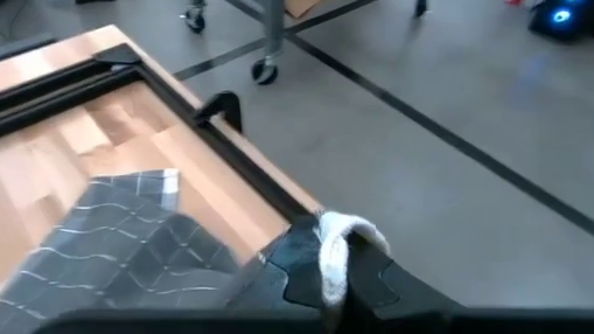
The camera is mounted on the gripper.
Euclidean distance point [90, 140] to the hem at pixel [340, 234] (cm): 50.8
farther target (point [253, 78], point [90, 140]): point [253, 78]
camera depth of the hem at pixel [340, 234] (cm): 9.0
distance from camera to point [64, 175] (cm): 46.0
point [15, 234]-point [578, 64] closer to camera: point [15, 234]
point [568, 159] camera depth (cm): 160.8
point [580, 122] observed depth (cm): 178.1
